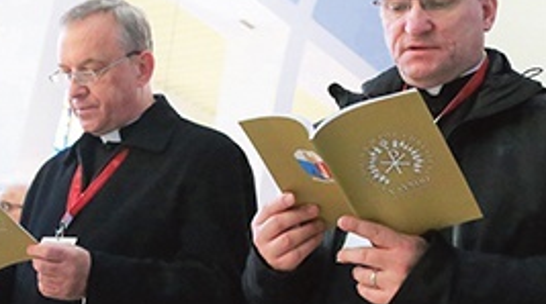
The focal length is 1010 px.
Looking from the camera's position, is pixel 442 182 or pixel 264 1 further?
pixel 264 1

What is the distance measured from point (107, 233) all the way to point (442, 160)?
116 centimetres

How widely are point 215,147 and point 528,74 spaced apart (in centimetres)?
80

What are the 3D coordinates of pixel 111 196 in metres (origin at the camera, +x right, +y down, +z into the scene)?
(-0.40, 0.11, 2.49)

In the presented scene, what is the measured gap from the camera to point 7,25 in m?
7.70

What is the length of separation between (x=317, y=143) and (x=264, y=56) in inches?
380

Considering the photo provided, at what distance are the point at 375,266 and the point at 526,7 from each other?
5.42ft

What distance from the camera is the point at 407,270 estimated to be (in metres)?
1.62

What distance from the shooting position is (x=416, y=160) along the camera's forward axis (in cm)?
149

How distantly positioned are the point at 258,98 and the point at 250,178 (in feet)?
28.5

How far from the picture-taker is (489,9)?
2.08 meters

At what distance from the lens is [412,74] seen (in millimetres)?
1979

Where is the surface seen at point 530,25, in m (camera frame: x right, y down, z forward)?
(0.76, -0.38, 3.06)

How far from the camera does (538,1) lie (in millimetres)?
3058

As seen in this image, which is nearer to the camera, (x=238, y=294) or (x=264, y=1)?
(x=238, y=294)

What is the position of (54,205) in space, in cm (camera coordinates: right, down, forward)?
(-58, 14, 264)

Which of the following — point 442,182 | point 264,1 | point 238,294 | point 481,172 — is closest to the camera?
point 442,182

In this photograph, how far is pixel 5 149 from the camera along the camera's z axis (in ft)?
24.2

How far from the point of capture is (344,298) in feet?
6.17

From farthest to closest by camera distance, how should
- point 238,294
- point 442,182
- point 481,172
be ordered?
point 238,294, point 481,172, point 442,182

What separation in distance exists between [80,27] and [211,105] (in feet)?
56.8

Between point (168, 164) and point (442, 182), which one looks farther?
point (168, 164)

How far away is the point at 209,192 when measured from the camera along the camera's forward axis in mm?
2465
